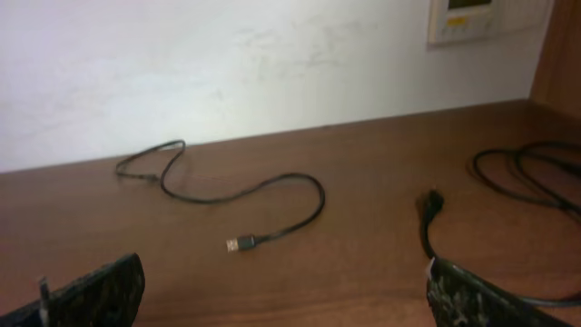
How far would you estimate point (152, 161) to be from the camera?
58.7cm

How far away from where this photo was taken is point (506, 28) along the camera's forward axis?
559 mm

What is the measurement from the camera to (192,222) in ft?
1.311

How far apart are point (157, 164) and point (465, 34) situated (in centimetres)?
63.9

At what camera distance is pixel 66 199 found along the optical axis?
49.5 cm

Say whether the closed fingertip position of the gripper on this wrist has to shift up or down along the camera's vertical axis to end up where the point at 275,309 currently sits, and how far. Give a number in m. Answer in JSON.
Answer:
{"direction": "down", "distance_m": 0.101}

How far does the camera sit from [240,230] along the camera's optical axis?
1.228 ft

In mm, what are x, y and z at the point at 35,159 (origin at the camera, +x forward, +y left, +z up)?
(616, 533, 7)

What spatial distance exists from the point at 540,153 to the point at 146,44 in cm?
67.6

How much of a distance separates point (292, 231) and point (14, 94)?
1.954 ft

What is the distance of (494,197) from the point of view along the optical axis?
1.211 feet

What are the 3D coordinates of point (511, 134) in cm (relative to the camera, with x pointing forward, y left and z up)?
(50.4, -38.6, 4.8)

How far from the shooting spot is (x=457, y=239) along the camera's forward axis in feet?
1.041

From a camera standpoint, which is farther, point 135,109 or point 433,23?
point 135,109

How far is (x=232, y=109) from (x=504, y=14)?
54.6 cm

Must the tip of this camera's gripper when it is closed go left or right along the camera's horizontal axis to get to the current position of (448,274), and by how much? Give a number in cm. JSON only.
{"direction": "right", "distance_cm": 4.6}

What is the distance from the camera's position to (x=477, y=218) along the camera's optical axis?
1.118 ft

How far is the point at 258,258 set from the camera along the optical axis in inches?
12.94

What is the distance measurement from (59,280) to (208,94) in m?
0.379

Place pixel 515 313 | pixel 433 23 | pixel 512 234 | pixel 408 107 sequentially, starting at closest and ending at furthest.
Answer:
pixel 515 313 → pixel 512 234 → pixel 433 23 → pixel 408 107

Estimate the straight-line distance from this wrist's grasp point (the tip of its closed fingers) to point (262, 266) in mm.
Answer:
238

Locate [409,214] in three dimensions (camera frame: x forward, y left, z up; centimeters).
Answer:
(36.1, -15.0, -6.4)

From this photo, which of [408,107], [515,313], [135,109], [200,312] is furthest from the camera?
[408,107]

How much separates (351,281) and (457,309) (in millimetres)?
225

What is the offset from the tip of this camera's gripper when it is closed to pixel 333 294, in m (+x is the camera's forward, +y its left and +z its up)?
(0.183, -0.044, -0.090)

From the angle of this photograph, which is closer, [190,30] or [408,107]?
[190,30]
